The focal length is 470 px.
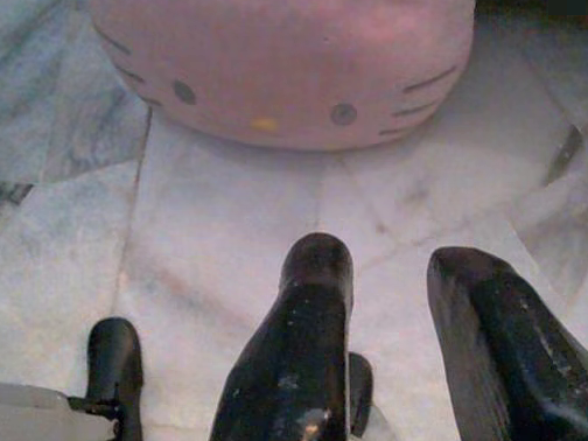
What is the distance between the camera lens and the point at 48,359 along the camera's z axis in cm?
64.8

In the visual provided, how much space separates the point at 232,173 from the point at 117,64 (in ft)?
0.645

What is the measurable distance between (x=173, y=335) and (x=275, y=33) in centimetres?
41.1

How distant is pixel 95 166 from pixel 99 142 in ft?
0.117

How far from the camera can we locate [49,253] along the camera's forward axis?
0.678 metres

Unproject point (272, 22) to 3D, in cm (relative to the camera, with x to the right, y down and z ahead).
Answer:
(-1.9, -17.7, 43.0)

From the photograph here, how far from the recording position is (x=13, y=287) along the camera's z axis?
0.672 meters

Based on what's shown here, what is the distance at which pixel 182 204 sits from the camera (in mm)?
676

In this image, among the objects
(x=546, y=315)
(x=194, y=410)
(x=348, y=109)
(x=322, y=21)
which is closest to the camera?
(x=546, y=315)

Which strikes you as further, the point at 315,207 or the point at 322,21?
the point at 315,207

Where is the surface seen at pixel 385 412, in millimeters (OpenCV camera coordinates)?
(117, 246, 591)

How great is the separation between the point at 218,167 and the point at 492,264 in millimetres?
621

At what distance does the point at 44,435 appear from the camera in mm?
433

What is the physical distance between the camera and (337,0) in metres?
0.407

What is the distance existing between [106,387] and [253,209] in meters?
0.293

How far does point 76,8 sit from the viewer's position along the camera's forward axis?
76.1 centimetres

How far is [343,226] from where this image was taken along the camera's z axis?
650 millimetres

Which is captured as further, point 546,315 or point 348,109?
point 348,109

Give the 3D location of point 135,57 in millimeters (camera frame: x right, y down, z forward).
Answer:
(-174, -180, 540)

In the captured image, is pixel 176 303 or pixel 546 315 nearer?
pixel 546 315

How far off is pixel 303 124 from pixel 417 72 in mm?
142

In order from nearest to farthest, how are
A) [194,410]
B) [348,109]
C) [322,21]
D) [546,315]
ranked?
[546,315] < [322,21] < [348,109] < [194,410]

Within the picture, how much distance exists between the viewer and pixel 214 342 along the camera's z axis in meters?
0.636
